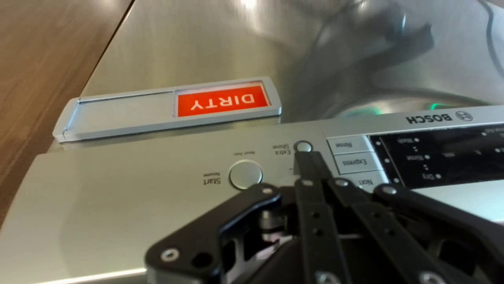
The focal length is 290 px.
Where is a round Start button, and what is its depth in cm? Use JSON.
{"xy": [245, 174], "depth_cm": 18.5}
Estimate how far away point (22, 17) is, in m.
0.448
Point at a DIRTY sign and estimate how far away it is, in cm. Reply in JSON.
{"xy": [224, 98], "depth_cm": 25.0}
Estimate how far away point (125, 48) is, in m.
0.351
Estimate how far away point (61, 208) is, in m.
0.176
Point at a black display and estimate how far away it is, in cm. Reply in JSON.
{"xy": [449, 155], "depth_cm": 19.6}
